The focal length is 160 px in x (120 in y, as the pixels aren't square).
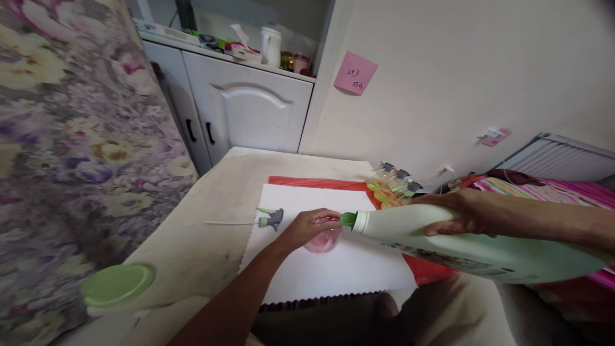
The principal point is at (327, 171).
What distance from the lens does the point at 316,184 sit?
60.4cm

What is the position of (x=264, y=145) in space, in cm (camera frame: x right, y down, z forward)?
(-31.4, -16.9, 77.5)

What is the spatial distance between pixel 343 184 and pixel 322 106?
1.496ft

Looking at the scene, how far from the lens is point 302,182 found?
0.587m

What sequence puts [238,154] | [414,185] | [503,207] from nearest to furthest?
[503,207] → [414,185] → [238,154]

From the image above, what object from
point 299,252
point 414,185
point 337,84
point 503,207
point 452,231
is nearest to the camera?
point 503,207

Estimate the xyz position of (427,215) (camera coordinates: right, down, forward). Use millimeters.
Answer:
(140, 82, 218)

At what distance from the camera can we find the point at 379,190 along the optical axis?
2.124 ft

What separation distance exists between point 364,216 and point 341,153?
0.634 metres

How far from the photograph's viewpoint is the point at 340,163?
2.690ft

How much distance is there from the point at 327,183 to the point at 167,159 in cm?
47.9

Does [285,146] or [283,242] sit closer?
[283,242]

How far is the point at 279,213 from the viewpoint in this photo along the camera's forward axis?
0.431 meters

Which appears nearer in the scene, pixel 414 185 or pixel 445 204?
pixel 445 204

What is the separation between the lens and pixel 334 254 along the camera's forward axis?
1.186ft

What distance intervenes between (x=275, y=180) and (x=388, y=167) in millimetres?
436

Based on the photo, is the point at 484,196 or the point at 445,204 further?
the point at 445,204

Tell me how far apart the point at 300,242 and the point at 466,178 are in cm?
151.2

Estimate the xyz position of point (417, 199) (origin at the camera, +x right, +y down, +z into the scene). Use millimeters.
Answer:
(140, 59, 245)

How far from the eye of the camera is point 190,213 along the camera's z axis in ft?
1.282

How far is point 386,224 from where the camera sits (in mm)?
255

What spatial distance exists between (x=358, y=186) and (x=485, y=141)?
104.0cm

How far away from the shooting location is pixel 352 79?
1.972 ft
